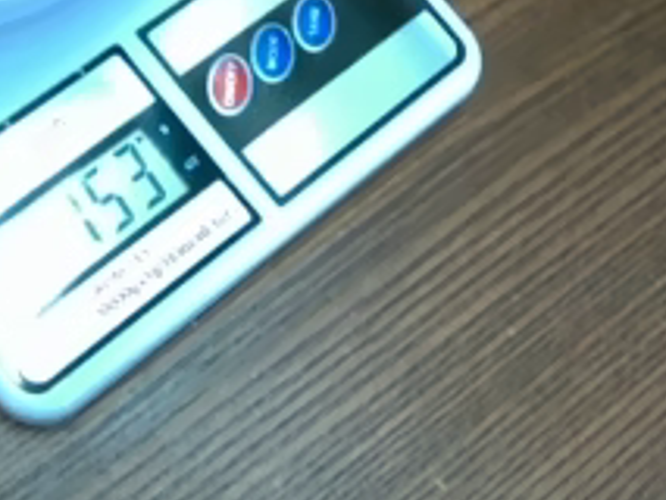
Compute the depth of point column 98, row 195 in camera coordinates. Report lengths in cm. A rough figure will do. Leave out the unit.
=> 23
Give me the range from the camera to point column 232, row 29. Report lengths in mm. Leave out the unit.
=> 250
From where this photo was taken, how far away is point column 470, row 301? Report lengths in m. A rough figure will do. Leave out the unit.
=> 0.26
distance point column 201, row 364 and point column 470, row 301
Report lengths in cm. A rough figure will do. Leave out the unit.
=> 7
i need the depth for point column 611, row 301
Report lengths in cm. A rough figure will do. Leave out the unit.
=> 27
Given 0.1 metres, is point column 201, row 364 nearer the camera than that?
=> No.
